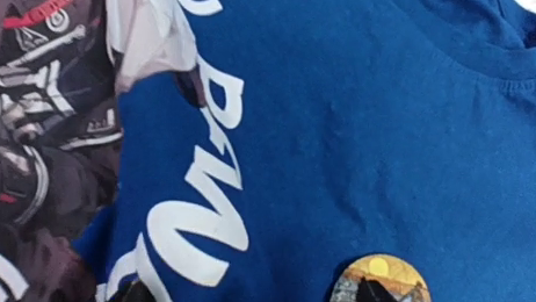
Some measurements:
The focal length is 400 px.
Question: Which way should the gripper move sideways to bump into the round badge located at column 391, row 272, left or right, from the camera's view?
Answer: Right.

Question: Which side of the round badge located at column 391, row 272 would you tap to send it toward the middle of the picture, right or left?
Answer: Right.

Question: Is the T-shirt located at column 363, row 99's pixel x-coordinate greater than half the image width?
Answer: Yes.

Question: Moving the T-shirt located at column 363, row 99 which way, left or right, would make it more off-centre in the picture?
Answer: Right.

